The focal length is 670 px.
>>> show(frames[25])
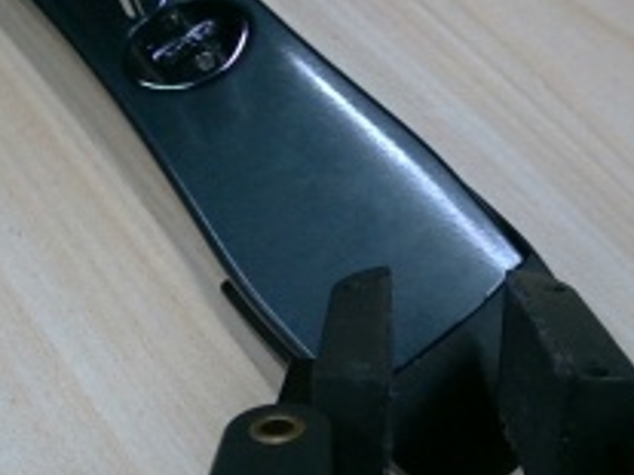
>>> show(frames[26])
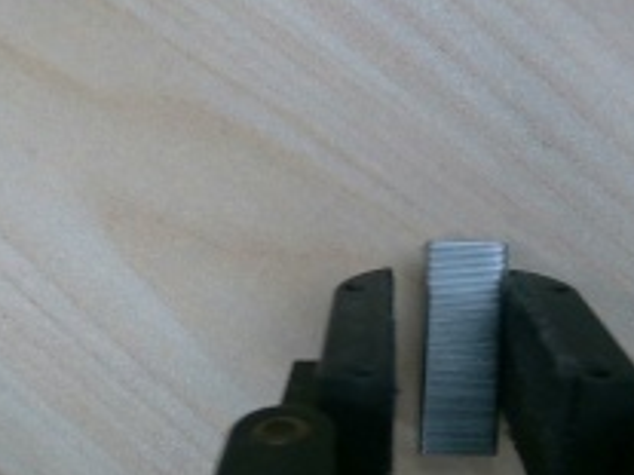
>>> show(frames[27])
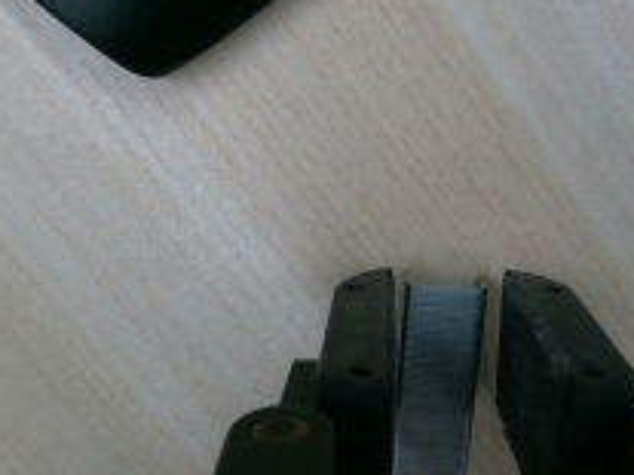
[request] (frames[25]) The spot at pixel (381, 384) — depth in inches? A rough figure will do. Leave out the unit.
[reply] 3
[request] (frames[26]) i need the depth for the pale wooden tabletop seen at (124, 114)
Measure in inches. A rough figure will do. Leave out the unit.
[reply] 5
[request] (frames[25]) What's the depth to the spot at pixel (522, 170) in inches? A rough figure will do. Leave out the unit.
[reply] 6
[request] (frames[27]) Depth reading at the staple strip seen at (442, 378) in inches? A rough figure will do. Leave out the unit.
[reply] 4
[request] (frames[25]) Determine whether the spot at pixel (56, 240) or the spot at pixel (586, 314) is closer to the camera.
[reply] spot at pixel (586, 314)
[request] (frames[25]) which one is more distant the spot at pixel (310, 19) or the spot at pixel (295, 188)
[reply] spot at pixel (310, 19)
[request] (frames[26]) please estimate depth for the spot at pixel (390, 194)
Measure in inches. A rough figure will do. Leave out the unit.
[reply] 5
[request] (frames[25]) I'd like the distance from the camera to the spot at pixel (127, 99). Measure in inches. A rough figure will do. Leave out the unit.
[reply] 6
